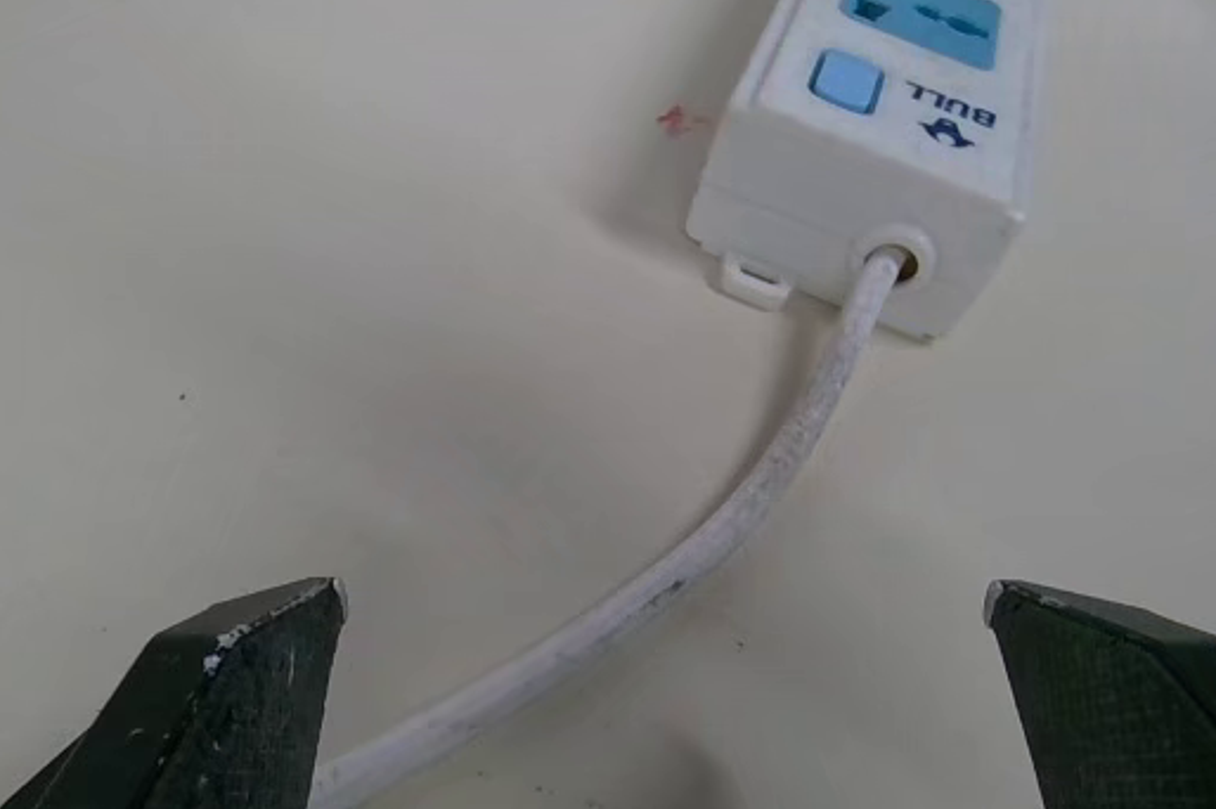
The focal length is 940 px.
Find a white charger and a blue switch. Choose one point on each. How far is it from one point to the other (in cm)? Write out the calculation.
White charger: at (881, 112), depth ≈ 16.0 cm
Blue switch: at (845, 79), depth ≈ 16.2 cm
Gap across the image ≈ 0.9 cm
Depth gap = 16.2 - 16.0 = 0.2 cm
Straight-line distance = √(gap across the image² + depth gap²) = √(0.9² + 0.2²) = 0.9 cm
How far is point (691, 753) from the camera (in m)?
0.12
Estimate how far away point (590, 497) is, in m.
0.14
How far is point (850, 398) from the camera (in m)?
0.17
